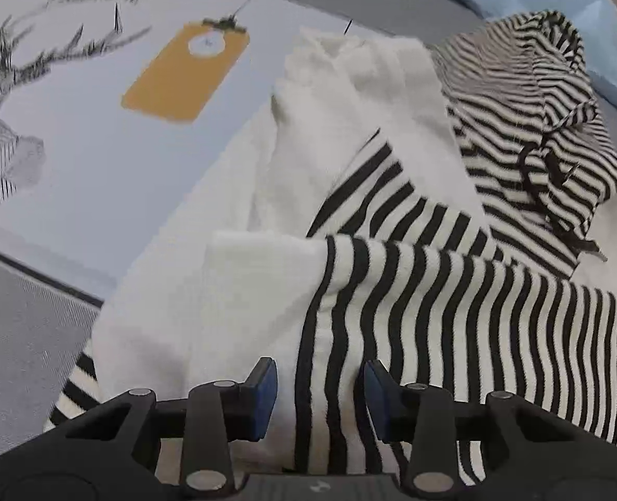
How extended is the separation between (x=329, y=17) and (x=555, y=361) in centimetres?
34.8

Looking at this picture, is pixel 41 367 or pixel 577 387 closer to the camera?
pixel 41 367

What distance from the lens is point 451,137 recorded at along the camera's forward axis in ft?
0.891

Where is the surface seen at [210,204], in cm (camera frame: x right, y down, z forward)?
(-5.7, -2.7, 21.8)

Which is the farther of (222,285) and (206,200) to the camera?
(206,200)

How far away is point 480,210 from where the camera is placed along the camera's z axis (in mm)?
255

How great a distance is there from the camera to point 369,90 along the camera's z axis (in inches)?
10.61

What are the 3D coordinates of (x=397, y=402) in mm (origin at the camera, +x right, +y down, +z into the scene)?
(24, 41, 97)

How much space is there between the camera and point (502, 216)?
0.257 meters

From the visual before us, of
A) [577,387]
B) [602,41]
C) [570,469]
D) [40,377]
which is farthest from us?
[602,41]

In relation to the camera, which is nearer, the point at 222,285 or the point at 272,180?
the point at 222,285

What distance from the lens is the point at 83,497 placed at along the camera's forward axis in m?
0.047

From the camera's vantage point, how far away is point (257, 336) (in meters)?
0.174

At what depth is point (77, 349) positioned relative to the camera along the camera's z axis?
0.561ft

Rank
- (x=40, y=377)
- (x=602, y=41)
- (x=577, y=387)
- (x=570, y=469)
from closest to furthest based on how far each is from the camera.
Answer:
(x=570, y=469) < (x=40, y=377) < (x=577, y=387) < (x=602, y=41)

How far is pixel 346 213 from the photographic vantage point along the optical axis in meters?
0.216

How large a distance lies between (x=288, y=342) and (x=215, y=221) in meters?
0.083

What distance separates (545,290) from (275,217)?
0.173 metres

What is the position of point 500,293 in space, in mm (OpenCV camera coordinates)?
(112, 24, 204)

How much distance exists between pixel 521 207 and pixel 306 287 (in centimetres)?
19.1

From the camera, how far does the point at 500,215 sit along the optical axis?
25.8 cm

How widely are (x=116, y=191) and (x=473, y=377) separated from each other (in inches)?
9.05
